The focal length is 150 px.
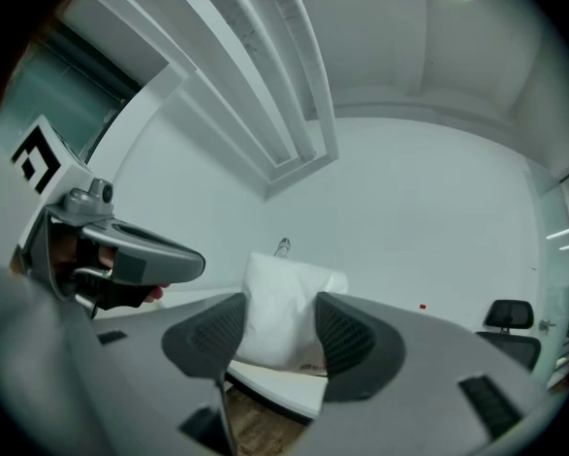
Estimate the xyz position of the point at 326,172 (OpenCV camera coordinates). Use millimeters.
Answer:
(313, -411, 1026)

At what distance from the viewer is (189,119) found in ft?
1.738

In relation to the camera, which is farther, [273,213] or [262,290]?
[273,213]

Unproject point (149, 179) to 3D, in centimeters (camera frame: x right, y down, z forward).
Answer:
(-55.0, -19.6, 44.5)

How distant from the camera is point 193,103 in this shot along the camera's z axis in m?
0.515

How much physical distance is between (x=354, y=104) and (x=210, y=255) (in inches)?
79.13

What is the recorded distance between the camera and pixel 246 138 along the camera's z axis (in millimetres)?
889

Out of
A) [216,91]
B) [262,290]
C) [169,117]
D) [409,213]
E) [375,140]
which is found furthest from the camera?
[375,140]

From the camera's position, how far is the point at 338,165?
3.285 ft

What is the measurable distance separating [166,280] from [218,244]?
787 mm

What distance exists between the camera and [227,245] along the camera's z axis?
87.8 centimetres

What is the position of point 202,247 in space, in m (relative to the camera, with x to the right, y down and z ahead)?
(-0.442, 0.111, 0.720)

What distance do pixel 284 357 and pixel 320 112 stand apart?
98.6 centimetres

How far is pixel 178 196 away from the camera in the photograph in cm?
57.4

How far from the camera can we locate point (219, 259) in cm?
83.4

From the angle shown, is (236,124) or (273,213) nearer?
(236,124)

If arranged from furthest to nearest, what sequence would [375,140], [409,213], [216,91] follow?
[375,140] > [409,213] > [216,91]

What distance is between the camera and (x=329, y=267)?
85.3cm

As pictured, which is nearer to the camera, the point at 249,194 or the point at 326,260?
the point at 326,260

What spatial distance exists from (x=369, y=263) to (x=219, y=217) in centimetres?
90.4

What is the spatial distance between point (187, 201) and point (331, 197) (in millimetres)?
862

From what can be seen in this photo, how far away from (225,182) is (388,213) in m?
0.999

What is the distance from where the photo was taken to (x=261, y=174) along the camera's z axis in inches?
42.63
